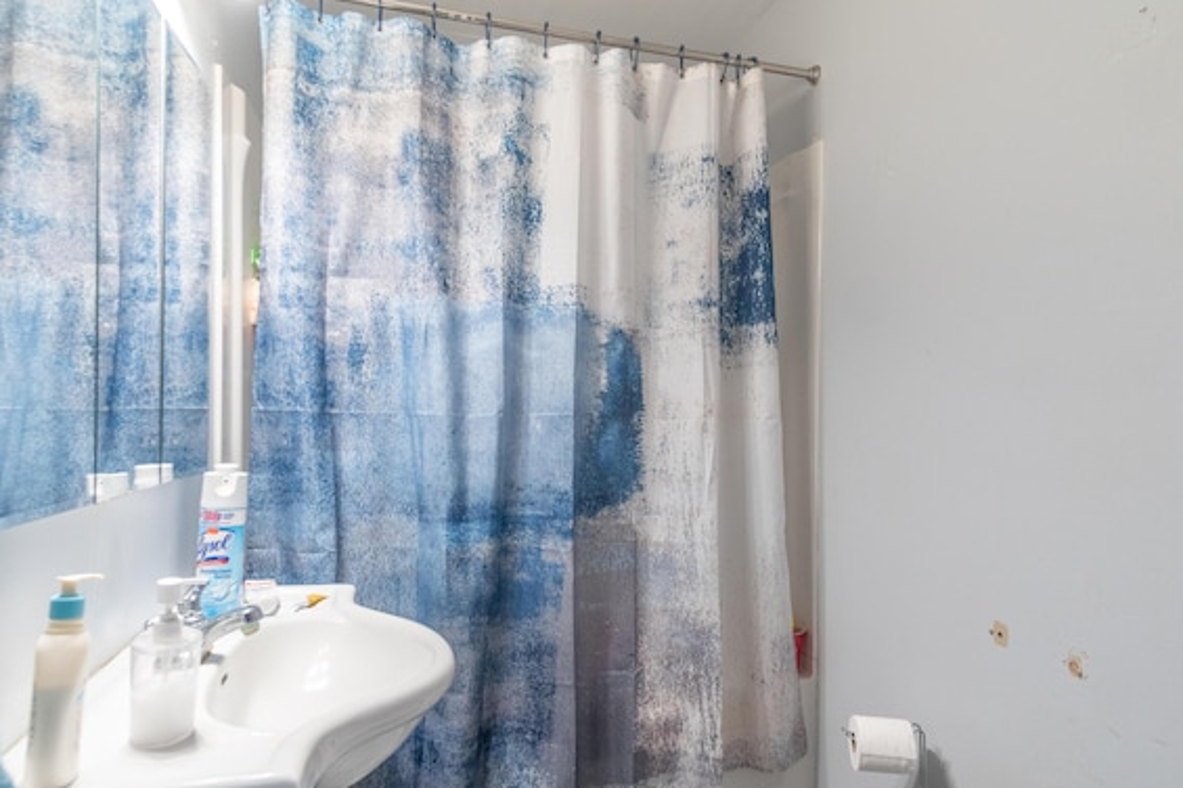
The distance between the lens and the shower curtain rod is 155.0cm.
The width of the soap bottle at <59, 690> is 4.6cm.
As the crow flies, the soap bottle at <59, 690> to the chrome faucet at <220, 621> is 28.0cm.
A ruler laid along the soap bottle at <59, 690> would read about 19.4cm.
